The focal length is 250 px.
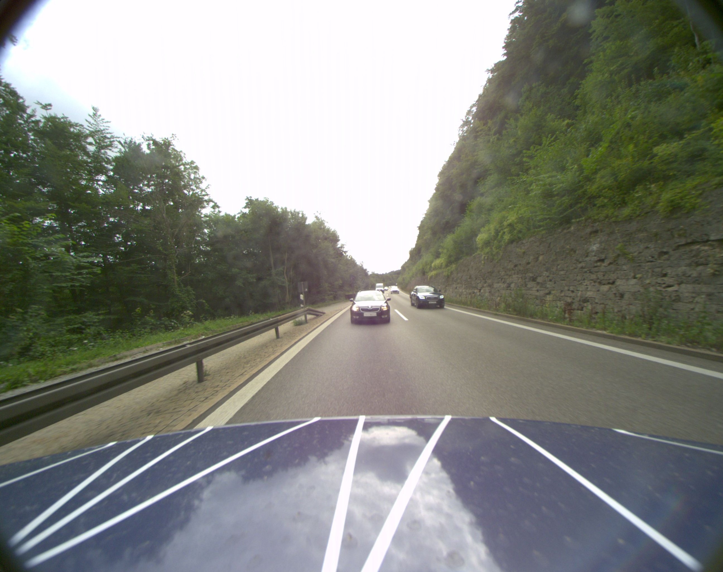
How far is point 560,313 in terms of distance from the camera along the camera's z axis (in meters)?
9.40

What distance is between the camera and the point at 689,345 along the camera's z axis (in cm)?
554

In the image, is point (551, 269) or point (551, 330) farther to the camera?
point (551, 269)

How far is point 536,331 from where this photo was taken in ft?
28.5

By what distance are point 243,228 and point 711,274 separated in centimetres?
2611

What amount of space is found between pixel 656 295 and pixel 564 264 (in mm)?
3834

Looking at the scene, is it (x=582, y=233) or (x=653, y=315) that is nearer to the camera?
(x=653, y=315)

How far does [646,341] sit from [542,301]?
189 inches

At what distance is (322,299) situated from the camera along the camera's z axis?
3538cm

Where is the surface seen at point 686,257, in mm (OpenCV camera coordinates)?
(7919, -761, 6206)

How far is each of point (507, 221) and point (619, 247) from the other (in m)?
8.47

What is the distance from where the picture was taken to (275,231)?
24.6m

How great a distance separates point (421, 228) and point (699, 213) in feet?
235

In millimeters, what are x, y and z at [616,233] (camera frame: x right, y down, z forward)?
(8172, -1791, 8195)

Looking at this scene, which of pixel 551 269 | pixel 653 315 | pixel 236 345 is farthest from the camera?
pixel 551 269

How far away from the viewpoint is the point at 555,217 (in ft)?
35.5

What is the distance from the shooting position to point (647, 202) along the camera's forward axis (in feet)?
24.4

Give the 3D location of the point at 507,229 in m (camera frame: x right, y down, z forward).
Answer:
(8.69, -3.55, 15.26)

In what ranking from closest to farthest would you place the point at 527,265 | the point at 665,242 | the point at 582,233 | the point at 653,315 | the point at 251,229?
the point at 653,315
the point at 665,242
the point at 582,233
the point at 527,265
the point at 251,229

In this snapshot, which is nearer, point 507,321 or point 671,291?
point 671,291

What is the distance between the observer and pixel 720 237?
564cm

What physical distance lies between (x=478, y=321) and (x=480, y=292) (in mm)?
7109

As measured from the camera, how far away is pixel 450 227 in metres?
42.4
